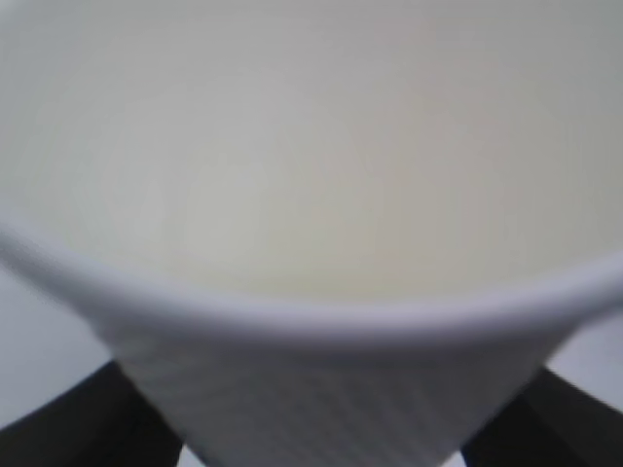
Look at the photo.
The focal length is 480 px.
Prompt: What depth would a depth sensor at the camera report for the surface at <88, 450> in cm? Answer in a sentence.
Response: The distance from the camera to the surface at <88, 450> comes out to 6.4 centimetres.

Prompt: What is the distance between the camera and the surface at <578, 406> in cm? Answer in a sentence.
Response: The photo places the surface at <578, 406> at a depth of 7.3 centimetres.

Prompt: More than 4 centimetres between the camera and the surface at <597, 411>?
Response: yes

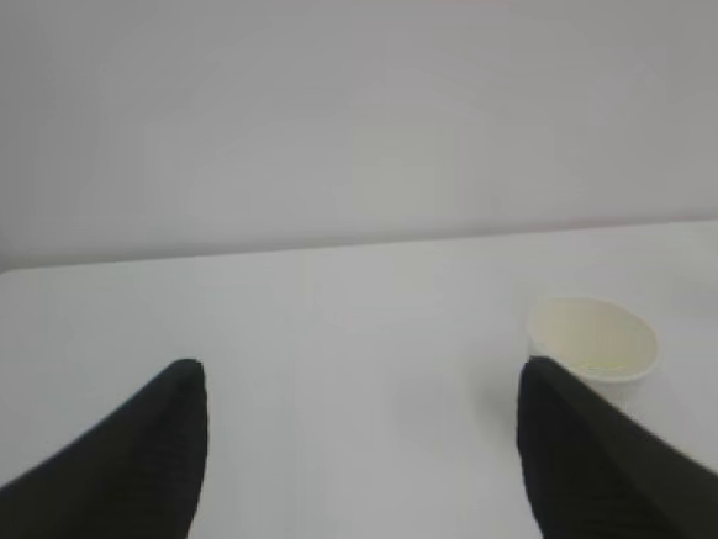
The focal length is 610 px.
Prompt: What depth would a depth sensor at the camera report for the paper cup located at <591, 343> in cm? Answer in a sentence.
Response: The distance from the camera to the paper cup located at <591, 343> comes out to 47.7 centimetres.

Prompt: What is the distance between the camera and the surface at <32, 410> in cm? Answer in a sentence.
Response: The photo places the surface at <32, 410> at a depth of 51.5 centimetres.

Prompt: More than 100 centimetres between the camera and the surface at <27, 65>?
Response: no

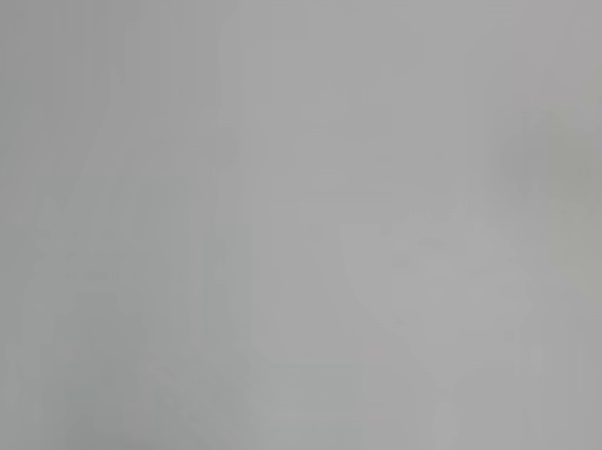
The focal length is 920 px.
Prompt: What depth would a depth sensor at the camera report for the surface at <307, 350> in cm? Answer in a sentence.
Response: The distance from the camera to the surface at <307, 350> comes out to 40.8 centimetres.

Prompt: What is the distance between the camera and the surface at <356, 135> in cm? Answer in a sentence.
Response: The photo places the surface at <356, 135> at a depth of 49.7 centimetres.

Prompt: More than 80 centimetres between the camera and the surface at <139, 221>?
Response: no

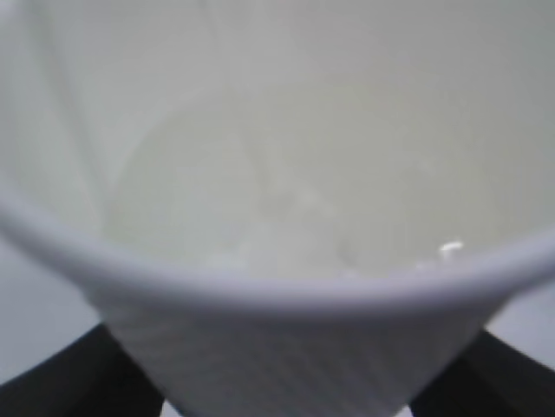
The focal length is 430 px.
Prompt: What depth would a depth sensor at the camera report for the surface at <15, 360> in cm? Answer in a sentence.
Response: The distance from the camera to the surface at <15, 360> comes out to 32.6 centimetres.

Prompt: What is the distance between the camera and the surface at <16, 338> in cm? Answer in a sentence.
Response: The photo places the surface at <16, 338> at a depth of 34.1 centimetres.

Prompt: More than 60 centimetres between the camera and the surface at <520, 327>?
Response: no

